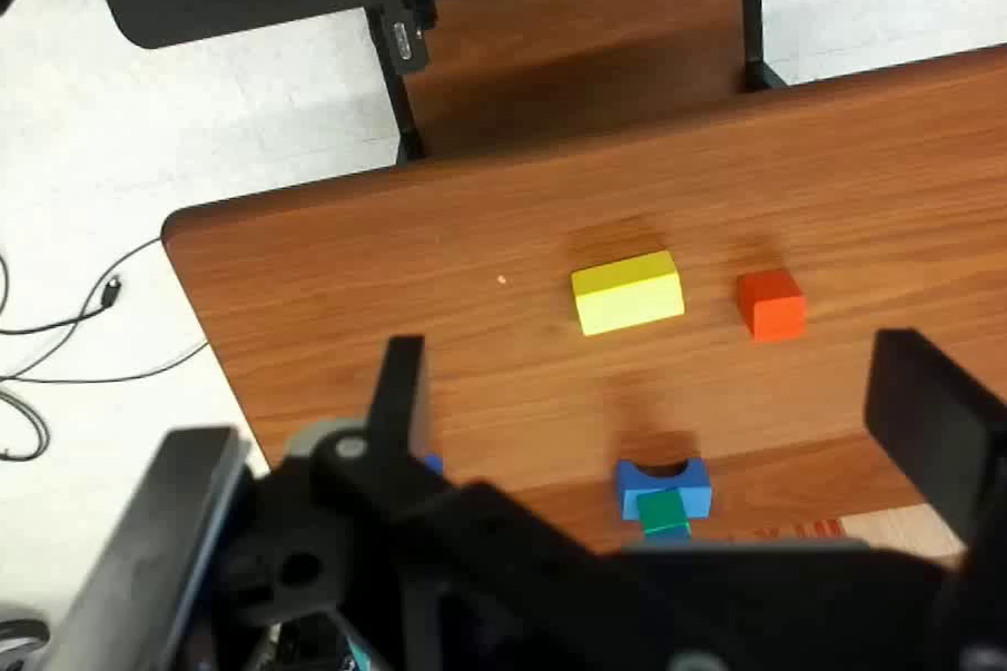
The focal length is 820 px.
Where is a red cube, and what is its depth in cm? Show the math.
Location: (773, 306)
Opposite edges: (765, 269), (777, 341)
Span in the image = √((777 - 765)² + (341 - 269)²) = 73 px
Real span ≈ 4.4 cm
Distance from the camera = focal length · real span / span in the image = 820 · 4.4 / 73 = 49.4 cm
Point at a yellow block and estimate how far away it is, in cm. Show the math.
Location: (630, 294)
Opposite edges: (574, 305), (680, 280)
Span in the image = √((680 - 574)² + (305 - 280)²) = 109 px
Real span ≈ 6.3 cm
Distance from the camera = focal length · real span / span in the image = 820 · 6.3 / 109 = 47.4 cm
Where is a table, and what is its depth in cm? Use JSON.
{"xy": [1003, 203], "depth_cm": 48.3}
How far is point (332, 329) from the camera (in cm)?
51.1
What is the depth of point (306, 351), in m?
0.519
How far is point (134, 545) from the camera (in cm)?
9.3
